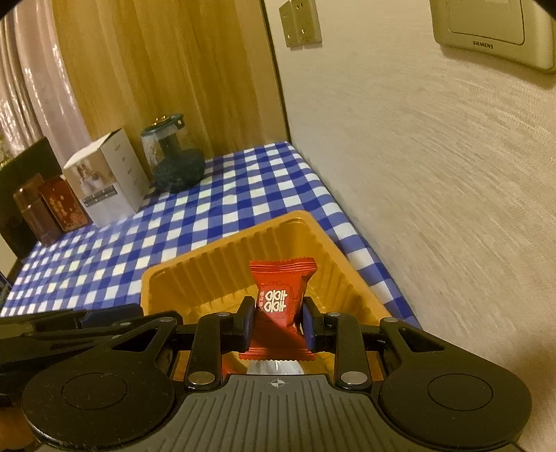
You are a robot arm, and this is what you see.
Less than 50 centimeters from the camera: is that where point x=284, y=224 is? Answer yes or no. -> Yes
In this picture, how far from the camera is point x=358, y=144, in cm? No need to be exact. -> About 28 centimeters
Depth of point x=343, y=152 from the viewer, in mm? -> About 336 millimeters
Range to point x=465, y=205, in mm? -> About 141 millimeters
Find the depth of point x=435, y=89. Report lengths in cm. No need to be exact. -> About 13 centimeters
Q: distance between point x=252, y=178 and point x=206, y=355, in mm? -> About 492 millimeters
